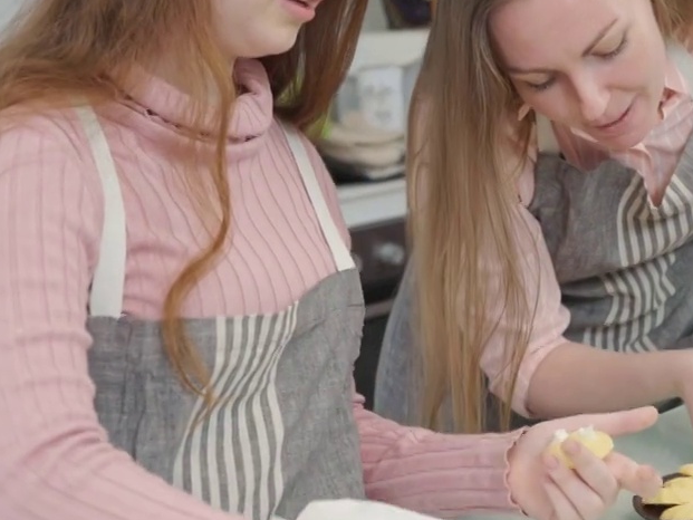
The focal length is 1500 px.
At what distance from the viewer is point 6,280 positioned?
0.97m

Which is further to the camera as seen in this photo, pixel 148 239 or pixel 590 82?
pixel 590 82

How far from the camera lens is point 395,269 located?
3185 millimetres

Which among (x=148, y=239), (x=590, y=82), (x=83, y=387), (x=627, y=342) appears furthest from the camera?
(x=627, y=342)

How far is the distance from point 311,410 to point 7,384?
16.6 inches

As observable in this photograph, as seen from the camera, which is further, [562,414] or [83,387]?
[562,414]

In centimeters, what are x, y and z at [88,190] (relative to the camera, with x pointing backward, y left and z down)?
(-108, 18, -5)

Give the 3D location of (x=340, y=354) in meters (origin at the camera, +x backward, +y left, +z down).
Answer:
(-1.34, 0.00, 0.08)

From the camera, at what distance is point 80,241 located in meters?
1.05

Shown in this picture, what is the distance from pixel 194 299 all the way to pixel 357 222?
1944 mm

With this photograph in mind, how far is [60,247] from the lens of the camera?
1.01 metres

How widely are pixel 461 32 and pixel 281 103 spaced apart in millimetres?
294

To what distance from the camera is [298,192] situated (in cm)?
135

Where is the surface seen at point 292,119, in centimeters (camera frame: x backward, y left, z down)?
(-138, 5, -13)

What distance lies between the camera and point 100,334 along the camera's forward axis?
1.14 metres

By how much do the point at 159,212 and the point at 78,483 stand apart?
0.32 metres

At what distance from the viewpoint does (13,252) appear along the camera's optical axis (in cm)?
98

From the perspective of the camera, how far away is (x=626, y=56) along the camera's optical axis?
1.56 metres

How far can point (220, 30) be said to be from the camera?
1180 mm

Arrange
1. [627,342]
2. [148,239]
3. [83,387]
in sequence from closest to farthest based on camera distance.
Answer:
[83,387] < [148,239] < [627,342]

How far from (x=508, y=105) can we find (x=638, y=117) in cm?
15

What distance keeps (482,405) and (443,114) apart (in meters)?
0.35

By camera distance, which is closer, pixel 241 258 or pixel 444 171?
pixel 241 258
